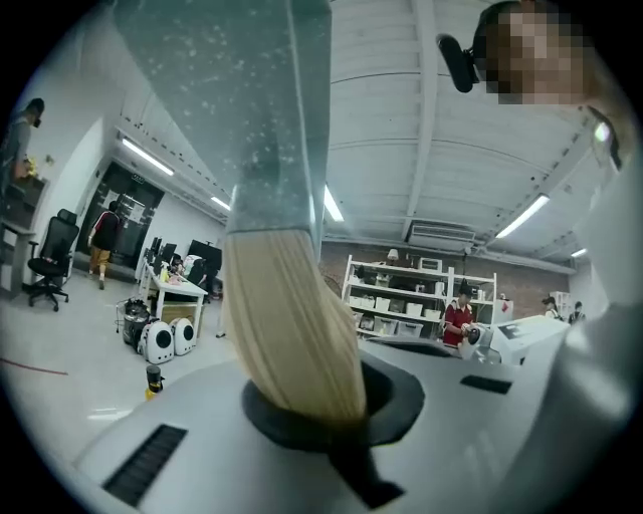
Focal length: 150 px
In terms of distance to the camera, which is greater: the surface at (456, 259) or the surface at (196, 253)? surface at (196, 253)
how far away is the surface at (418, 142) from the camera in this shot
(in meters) 1.19
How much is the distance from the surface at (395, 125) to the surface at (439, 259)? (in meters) 2.68
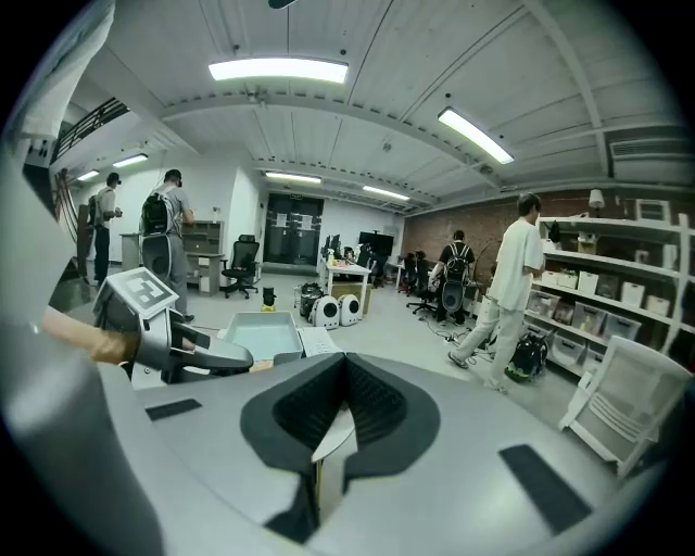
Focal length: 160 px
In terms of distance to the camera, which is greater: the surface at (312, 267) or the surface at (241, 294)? surface at (312, 267)
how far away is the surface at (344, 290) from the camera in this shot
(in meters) 2.31
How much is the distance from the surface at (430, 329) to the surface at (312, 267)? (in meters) 3.51
